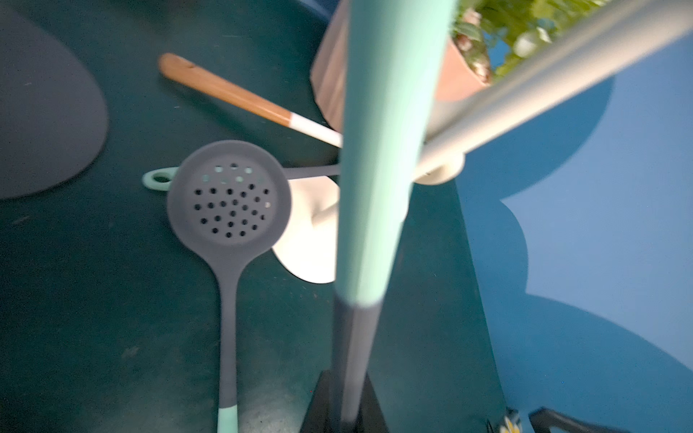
| depth reading for the point at (232,201) | 206 mm. |
| the point at (513,47) observed depth | 254 mm. |
| the point at (497,323) camera range | 564 mm. |
| depth to the point at (101,187) | 181 mm. |
| more distant of the point at (123,104) / the point at (244,74) | The point at (244,74). |
